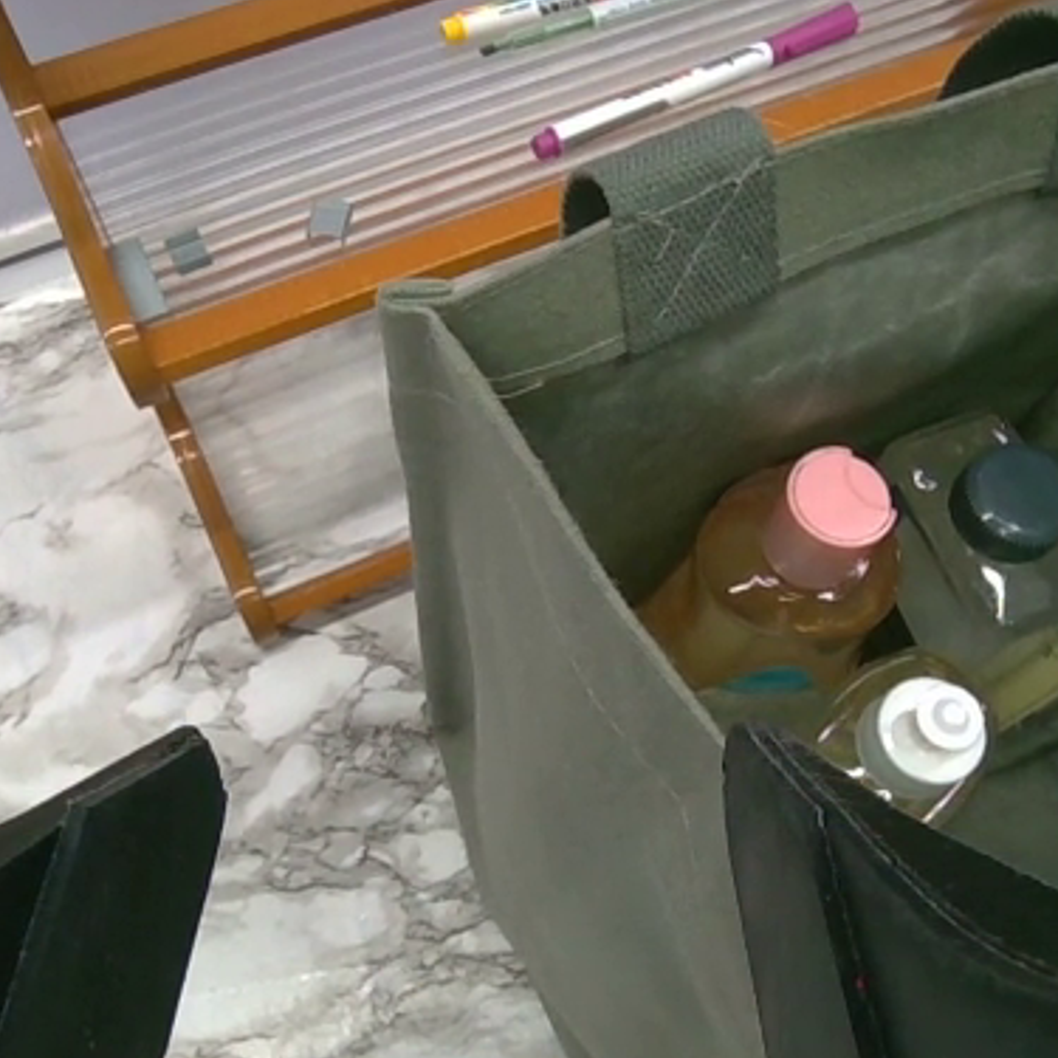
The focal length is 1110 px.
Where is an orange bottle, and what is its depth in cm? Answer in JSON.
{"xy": [785, 582], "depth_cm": 32.2}
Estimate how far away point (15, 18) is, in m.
0.394
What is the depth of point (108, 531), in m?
0.509
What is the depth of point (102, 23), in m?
0.407
